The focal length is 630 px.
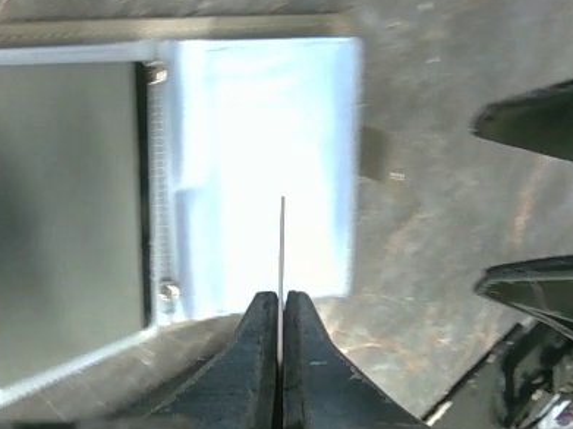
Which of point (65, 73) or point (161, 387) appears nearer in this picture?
point (65, 73)

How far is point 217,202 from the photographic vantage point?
211 mm

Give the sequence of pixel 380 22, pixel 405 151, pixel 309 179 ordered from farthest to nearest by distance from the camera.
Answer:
1. pixel 405 151
2. pixel 380 22
3. pixel 309 179

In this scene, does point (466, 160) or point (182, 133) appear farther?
point (466, 160)

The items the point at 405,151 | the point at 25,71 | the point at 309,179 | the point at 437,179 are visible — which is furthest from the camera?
the point at 437,179

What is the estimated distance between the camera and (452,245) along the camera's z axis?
328 millimetres

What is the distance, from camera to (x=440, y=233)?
31.9cm

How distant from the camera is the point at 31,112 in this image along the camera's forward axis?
158 mm

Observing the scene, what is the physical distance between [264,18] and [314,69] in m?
0.026

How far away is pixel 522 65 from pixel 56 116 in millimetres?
248

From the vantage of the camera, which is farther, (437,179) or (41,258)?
(437,179)

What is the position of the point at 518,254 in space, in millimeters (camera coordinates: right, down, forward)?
(138, 24, 377)

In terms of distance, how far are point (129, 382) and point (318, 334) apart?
131mm

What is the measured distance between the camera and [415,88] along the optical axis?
10.88 inches

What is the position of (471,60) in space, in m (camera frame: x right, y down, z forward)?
(0.086, -0.072, 0.296)

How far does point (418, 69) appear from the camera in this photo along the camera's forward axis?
0.899ft

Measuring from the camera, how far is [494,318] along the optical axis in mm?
380

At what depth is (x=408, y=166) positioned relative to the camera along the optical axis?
11.31 inches

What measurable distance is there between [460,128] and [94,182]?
0.192m

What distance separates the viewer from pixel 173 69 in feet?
0.621

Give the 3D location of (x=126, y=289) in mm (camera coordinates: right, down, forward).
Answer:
(-49, 23, 193)

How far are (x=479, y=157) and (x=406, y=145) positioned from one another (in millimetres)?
60

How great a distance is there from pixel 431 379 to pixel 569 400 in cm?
16.2
